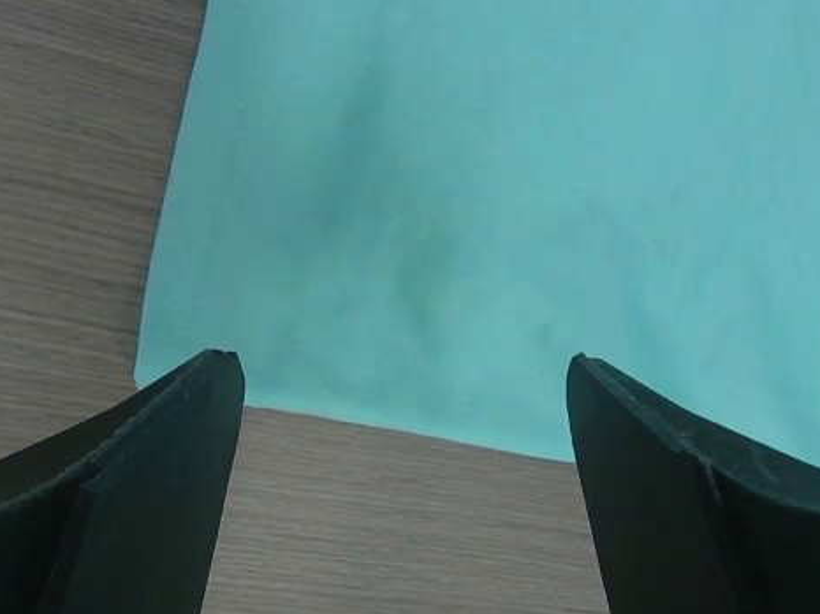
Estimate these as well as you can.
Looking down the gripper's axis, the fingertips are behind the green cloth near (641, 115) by 12.2 centimeters.
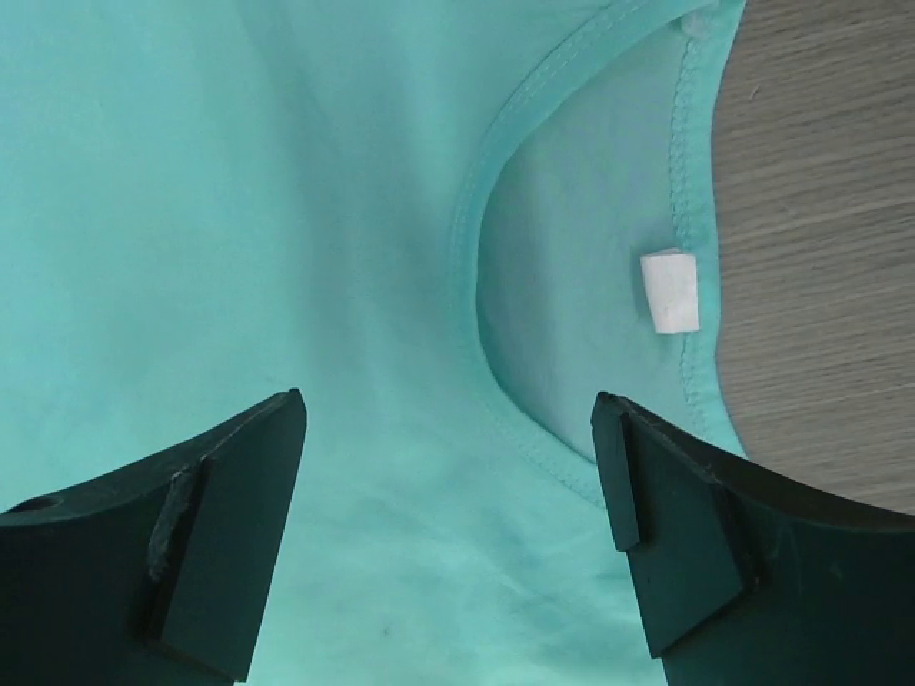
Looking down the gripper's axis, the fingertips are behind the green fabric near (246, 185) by 8.4 centimeters.
